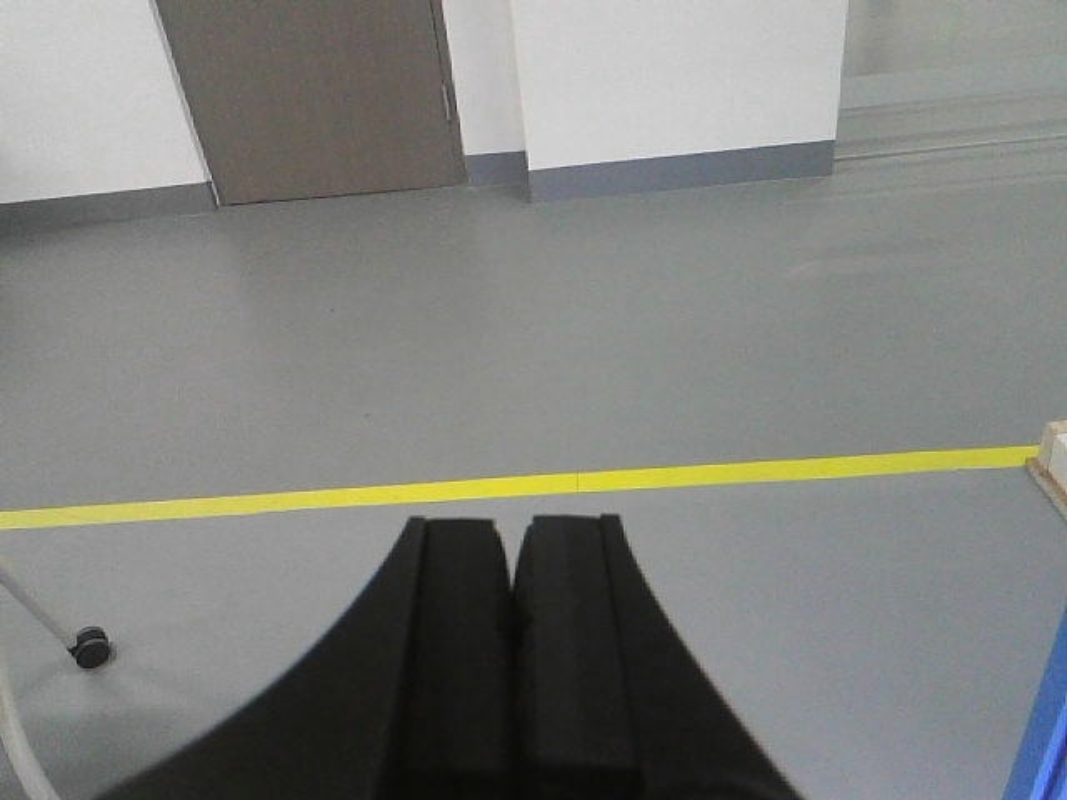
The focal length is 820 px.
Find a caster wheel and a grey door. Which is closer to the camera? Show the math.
Caster wheel: pixel (89, 644), depth ≈ 124.6 cm
Grey door: pixel (309, 92), depth ≈ 282.4 cm
Depths: 124.6 < 282.4
Closer to the camera: caster wheel
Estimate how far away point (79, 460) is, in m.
1.745
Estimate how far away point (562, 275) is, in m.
2.224
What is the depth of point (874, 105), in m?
2.620
